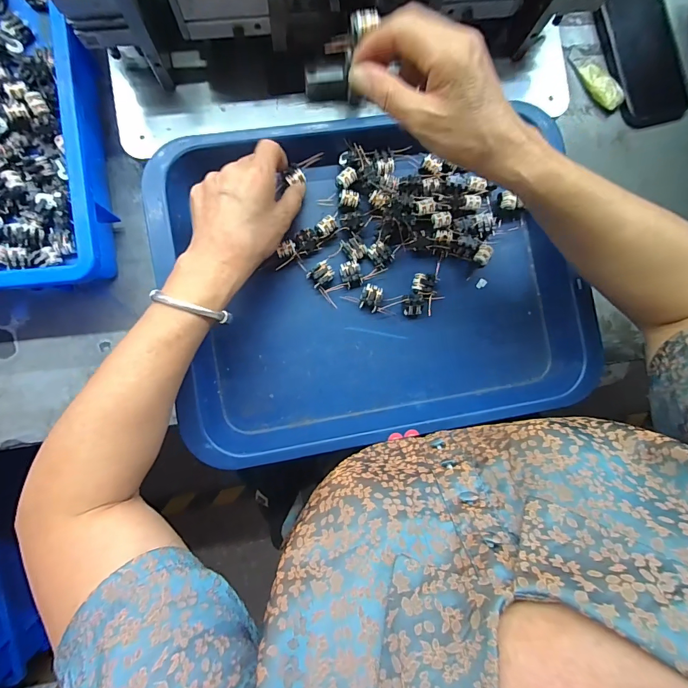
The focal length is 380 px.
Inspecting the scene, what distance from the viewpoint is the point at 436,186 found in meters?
0.373

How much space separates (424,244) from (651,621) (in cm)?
30.3

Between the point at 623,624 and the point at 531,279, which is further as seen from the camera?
the point at 531,279

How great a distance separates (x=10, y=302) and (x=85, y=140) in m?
0.180

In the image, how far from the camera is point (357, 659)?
0.589ft

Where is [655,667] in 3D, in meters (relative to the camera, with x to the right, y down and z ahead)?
(0.120, 0.125, 0.147)

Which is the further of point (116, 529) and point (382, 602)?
point (116, 529)

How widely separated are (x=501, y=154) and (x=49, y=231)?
0.405 m

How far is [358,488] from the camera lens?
0.812 ft

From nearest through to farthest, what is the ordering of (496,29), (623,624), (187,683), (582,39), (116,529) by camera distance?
(623,624) < (187,683) < (116,529) < (496,29) < (582,39)

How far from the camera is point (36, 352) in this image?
0.382m

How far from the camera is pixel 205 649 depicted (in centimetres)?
19.0

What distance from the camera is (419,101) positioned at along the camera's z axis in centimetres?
24.2

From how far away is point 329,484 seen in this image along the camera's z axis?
0.260m

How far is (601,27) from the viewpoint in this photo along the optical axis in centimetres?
44.3

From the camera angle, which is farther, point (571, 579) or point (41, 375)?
point (41, 375)

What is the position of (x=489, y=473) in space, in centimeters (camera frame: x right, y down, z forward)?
(9.5, 8.4, 24.9)

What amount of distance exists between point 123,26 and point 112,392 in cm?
27.2

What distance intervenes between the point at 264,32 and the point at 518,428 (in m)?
0.373

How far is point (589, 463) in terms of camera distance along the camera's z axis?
224mm

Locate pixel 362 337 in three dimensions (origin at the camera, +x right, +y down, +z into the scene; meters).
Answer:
(0.018, -0.006, 0.375)

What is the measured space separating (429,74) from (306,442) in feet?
0.951

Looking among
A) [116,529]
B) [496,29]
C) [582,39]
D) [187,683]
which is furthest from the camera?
[582,39]
